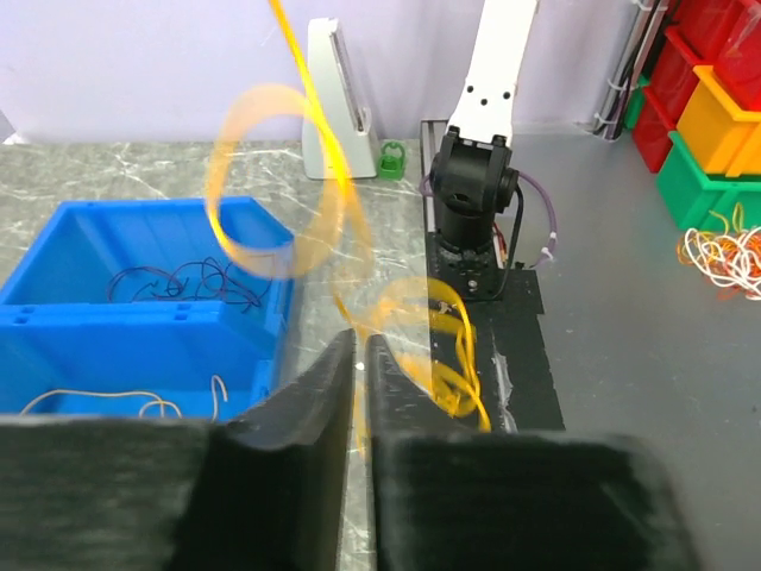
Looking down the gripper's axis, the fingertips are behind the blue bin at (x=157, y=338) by 5.3 in.
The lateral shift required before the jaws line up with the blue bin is 7.3 in left.
